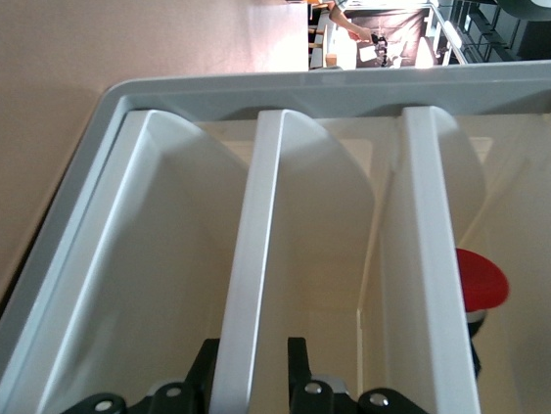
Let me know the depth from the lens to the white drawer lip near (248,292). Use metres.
Close to 0.136 m.
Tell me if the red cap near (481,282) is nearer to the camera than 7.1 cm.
no
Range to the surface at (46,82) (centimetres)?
Looks like 15.6 cm.
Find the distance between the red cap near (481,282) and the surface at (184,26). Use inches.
Best guess: 10.5 in.
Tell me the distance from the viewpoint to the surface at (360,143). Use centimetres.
I'd estimate 19.6 cm.
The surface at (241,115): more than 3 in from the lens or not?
yes
